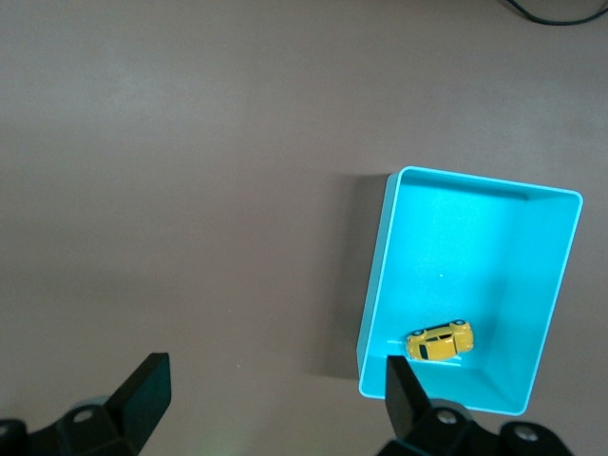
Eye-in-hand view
> Left or right of the claw is the bin @ <376, 275>?
(A) right (B) left
A
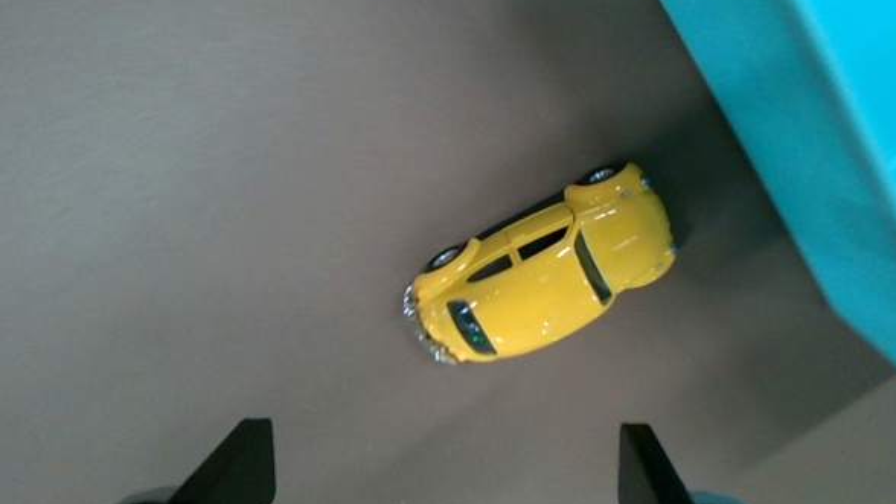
> Left or right of the claw is the yellow beetle car @ <541, 282>?
(A) left (B) right
B
